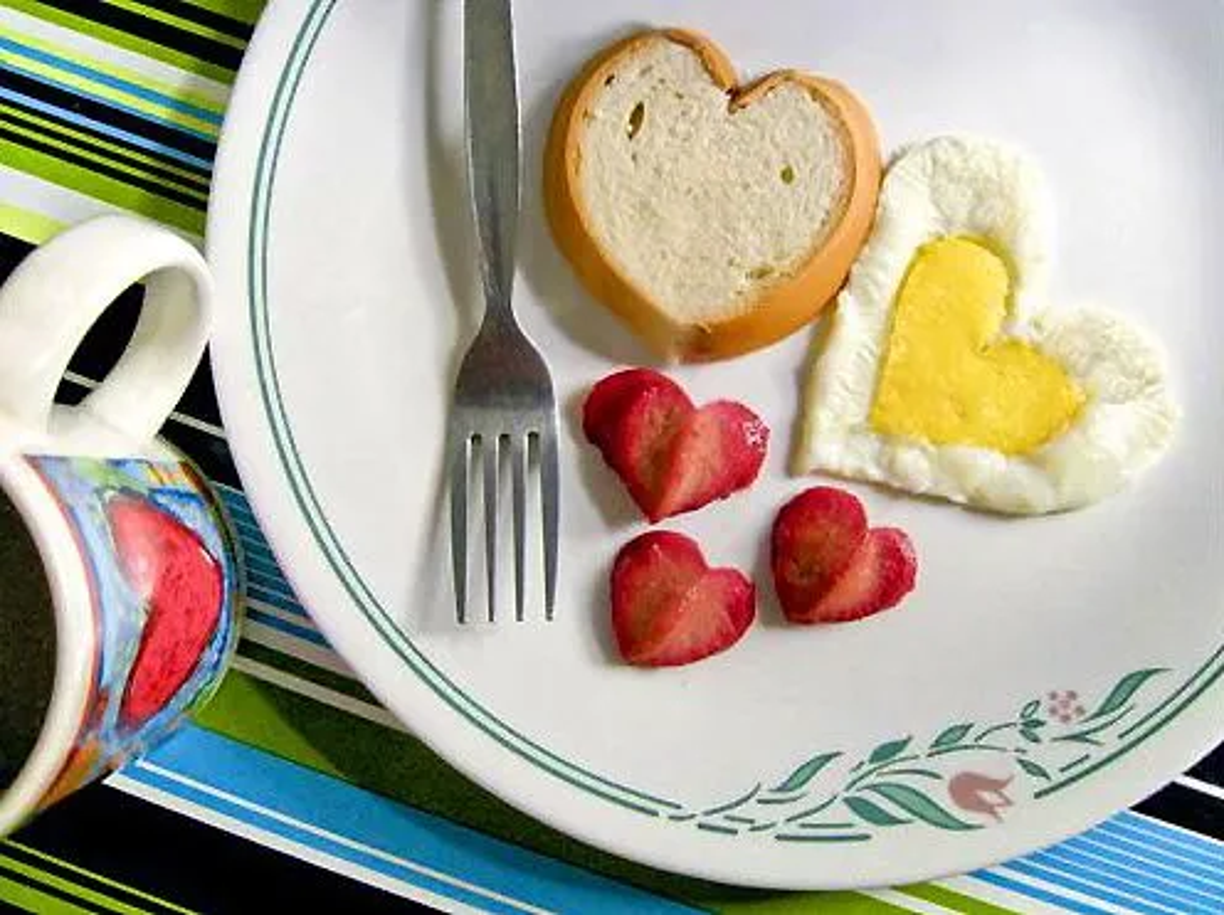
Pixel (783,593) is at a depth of 59.3 cm.
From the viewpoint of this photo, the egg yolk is 59.3 cm away.
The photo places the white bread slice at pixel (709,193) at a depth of 59.6 cm.
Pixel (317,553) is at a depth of 58.9 cm.
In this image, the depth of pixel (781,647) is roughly 59.5 cm.
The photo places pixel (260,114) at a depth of 59.1 cm.
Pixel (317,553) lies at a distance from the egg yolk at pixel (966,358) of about 14.2 cm.
